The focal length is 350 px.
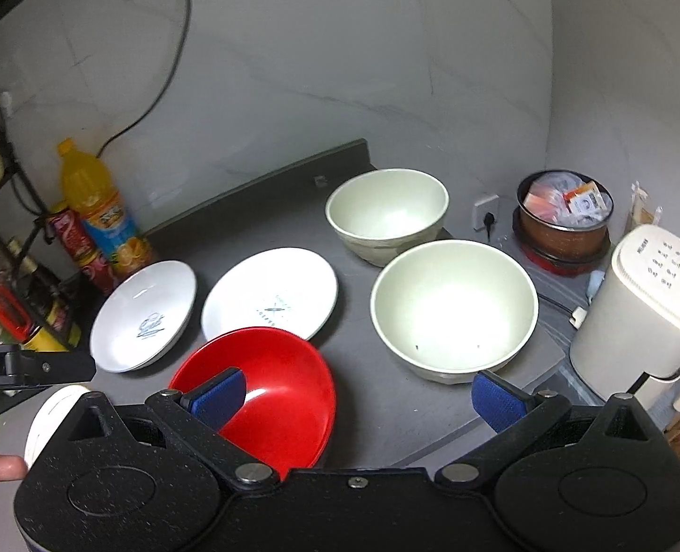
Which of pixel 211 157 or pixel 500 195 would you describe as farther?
pixel 500 195

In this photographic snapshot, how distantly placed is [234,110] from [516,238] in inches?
25.56

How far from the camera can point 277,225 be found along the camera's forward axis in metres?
0.555

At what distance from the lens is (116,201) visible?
1.418ft

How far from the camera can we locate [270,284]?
1.452ft

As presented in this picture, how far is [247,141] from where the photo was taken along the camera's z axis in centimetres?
53.2

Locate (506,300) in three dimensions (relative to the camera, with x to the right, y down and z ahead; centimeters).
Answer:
(15.9, 2.3, 30.7)

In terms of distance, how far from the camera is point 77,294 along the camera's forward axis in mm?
462

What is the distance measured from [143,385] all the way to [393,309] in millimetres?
330

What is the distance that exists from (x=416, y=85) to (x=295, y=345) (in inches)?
20.98

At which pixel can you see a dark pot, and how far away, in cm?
(565, 216), 59.4 cm

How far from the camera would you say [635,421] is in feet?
0.195

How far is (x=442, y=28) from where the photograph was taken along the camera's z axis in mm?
508

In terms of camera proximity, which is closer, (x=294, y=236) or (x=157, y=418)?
(x=157, y=418)

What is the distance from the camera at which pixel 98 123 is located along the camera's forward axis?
0.403 metres

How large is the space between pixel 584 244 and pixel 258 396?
0.656 metres

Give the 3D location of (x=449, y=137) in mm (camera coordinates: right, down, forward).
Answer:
(229, -296, 676)

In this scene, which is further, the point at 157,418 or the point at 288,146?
the point at 288,146
